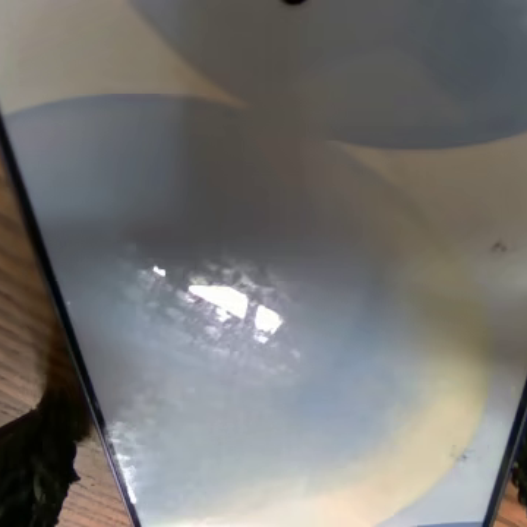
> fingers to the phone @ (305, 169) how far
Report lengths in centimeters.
5.5
